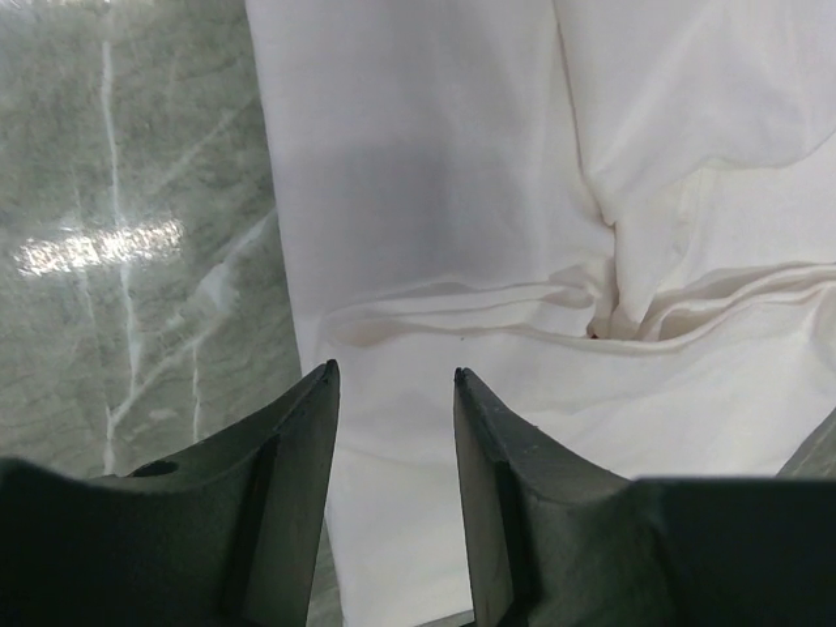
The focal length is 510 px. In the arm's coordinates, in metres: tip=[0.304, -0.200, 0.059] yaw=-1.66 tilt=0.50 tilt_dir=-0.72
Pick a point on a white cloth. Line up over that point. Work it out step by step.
White cloth: at (512, 176)
Spot straight below the gripper: (361, 306)
Gap right in the picture ≈ 0.056 m
Gap up in the picture ≈ 0.045 m
Picture right, in the arm's axes = (cos(yaw), sin(yaw)) = (cos(-1.66), sin(-1.66)) = (-0.089, -0.996)
Picture up, in the arm's axes = (-sin(yaw), cos(yaw)) = (0.996, -0.089)
Move = gap right × picture right + gap up × picture up = 0.056 × (-0.089, -0.996) + 0.045 × (0.996, -0.089) = (0.040, -0.060) m
New position = tip + move = (0.304, -0.200) + (0.040, -0.060) = (0.344, -0.260) m
Length of the move = √(0.040² + (-0.060)²) = 0.072 m
Lined up to begin with (within 0.02 m)? 0.072 ≥ 0.02, so no
